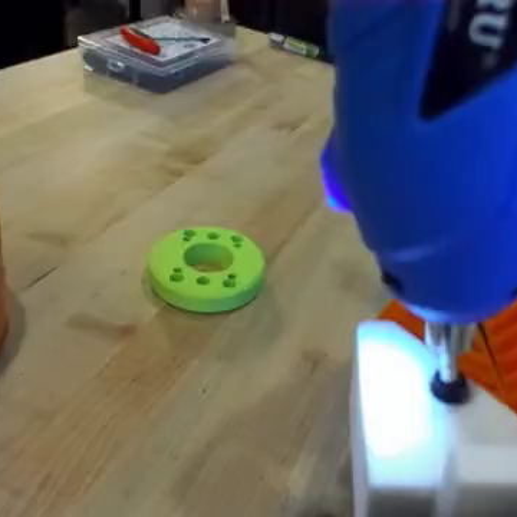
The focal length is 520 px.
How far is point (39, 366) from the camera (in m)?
0.323
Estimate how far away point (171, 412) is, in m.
0.314
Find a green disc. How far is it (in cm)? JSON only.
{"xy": [207, 263], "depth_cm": 42.4}
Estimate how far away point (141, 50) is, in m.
0.683
